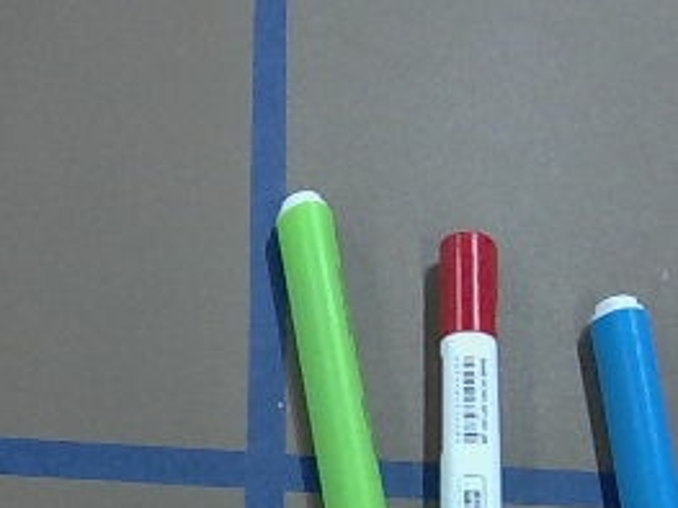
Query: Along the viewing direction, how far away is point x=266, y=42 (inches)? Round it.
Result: 15
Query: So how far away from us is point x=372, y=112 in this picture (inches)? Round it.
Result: 14
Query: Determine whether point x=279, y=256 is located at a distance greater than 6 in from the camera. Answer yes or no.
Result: Yes.
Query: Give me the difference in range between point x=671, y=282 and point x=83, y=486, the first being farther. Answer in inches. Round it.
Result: 2
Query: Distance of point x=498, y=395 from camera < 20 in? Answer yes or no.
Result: Yes.
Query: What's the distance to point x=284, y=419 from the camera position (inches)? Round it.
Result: 12
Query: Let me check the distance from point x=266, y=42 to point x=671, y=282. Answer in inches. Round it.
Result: 5
